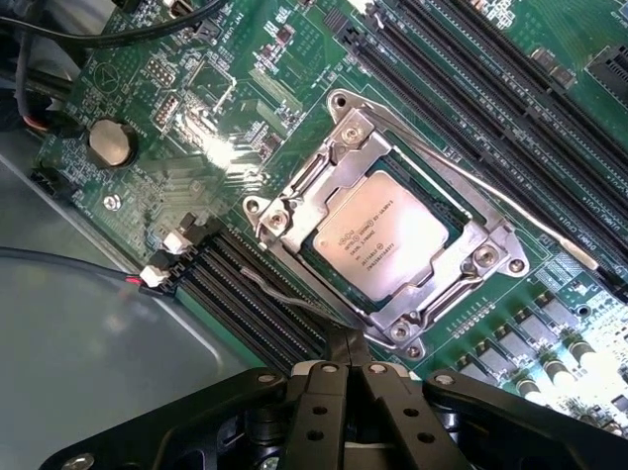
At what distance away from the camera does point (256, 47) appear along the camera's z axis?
0.511 feet

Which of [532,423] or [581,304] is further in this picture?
[581,304]

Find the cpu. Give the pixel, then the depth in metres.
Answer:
(379, 239), 0.156 metres

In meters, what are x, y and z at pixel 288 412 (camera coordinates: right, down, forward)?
(-0.006, 0.046, 0.099)

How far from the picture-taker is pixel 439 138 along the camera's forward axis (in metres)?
0.15

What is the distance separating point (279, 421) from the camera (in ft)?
0.32

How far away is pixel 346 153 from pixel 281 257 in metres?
0.05

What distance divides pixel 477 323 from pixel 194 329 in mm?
130

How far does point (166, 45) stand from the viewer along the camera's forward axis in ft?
0.53

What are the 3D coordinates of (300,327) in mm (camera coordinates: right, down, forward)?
(-6, 42, 178)

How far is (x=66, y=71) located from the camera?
0.19 m

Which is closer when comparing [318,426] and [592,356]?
[318,426]

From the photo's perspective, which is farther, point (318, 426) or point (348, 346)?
point (348, 346)

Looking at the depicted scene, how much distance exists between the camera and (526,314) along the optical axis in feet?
0.51

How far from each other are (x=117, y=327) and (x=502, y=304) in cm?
16.0

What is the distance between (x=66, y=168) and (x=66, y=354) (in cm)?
9.4

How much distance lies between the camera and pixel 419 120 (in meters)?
0.15

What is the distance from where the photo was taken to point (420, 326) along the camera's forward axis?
16.4 cm
